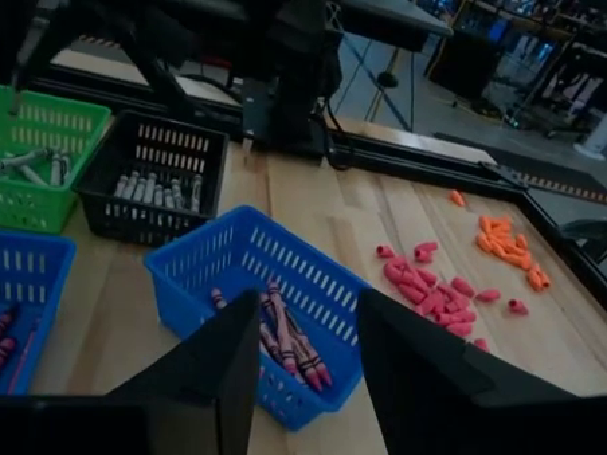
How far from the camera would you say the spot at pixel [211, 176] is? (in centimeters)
43.6
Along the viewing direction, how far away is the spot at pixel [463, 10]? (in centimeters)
421.4
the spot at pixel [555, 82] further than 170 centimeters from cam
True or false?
True
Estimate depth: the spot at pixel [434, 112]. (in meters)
3.822
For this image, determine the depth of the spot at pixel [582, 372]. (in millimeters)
418
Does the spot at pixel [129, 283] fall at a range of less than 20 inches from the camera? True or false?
True
